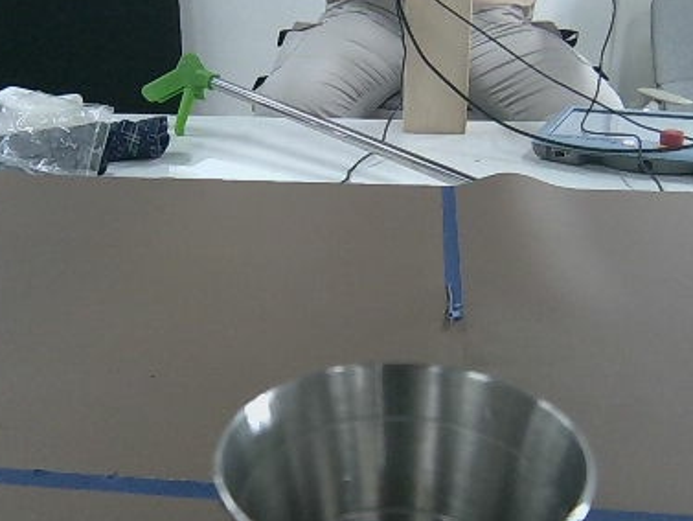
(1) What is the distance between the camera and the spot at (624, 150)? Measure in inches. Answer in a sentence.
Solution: Its depth is about 42.4 inches.
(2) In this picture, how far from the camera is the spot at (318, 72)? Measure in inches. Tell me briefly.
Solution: Roughly 58.1 inches.
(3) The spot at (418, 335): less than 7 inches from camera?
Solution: no
